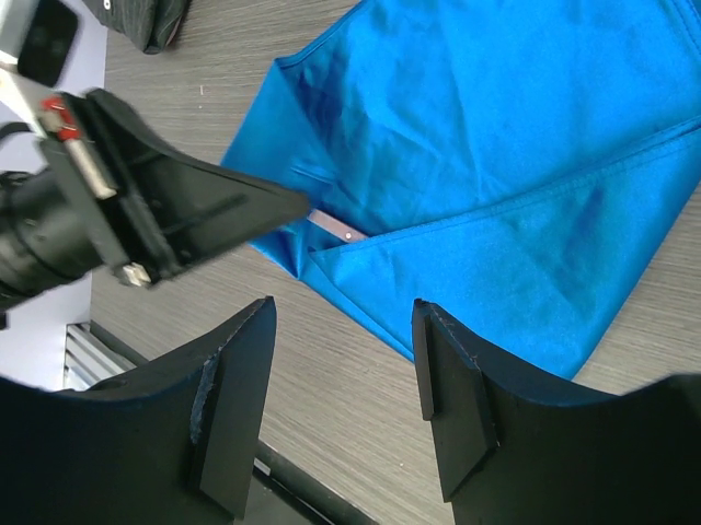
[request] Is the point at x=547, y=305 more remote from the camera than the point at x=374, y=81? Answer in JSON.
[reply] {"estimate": false}
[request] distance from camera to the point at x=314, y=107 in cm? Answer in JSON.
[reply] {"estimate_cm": 35.9}
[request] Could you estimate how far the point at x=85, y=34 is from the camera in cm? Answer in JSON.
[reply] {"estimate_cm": 61.6}
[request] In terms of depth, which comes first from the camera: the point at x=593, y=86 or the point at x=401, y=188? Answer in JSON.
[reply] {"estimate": "point at x=593, y=86"}
